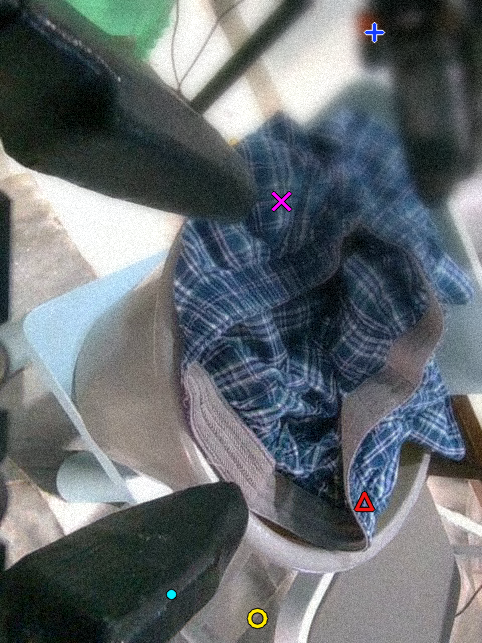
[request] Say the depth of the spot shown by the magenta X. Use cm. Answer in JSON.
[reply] {"answer_cm": 25.0}
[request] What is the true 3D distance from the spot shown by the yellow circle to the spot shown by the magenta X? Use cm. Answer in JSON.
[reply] {"answer_cm": 100.9}
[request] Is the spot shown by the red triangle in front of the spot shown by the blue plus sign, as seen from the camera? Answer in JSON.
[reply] {"answer": false}
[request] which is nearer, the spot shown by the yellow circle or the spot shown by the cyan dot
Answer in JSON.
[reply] {"answer": "spot shown by the cyan dot"}
